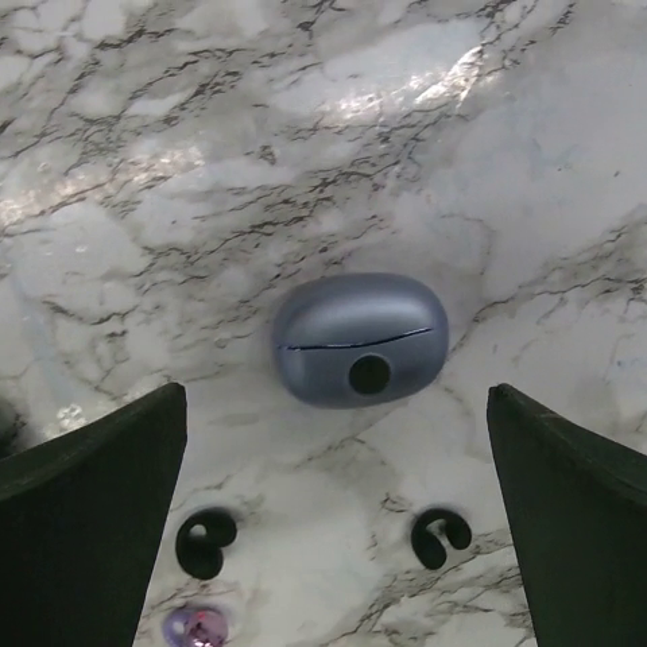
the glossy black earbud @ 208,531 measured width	0.018 metres
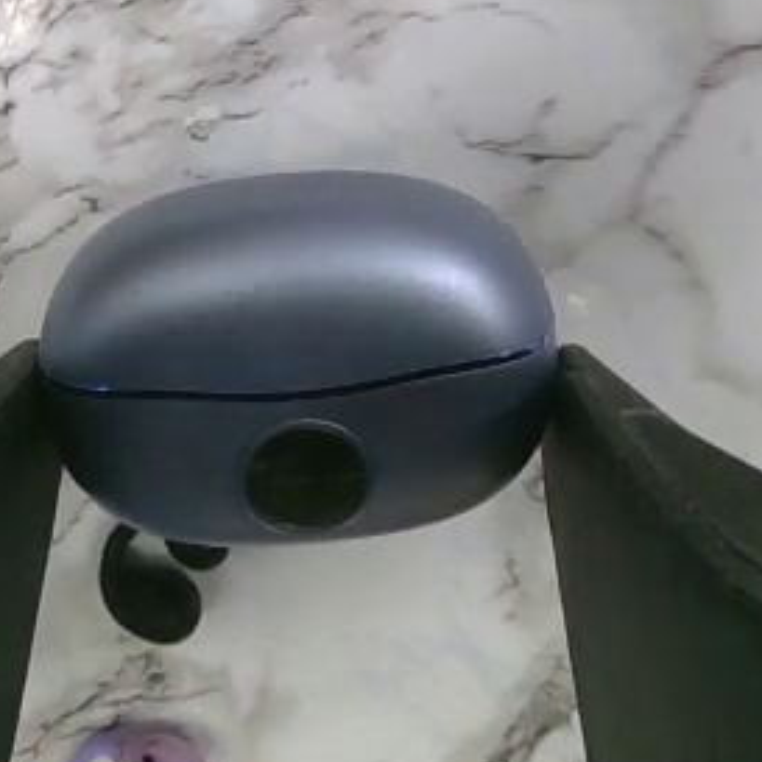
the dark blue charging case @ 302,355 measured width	0.059 metres
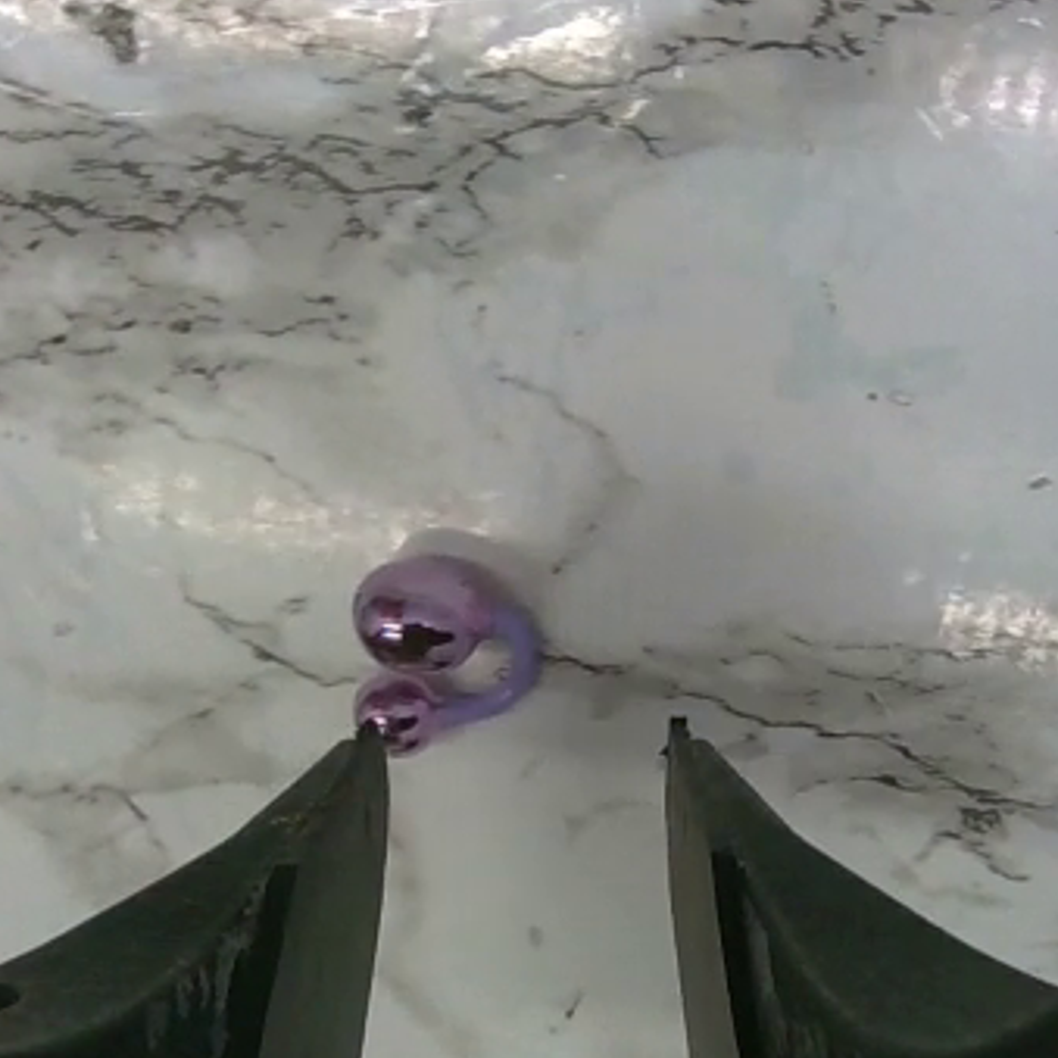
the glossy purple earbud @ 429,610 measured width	0.024 metres
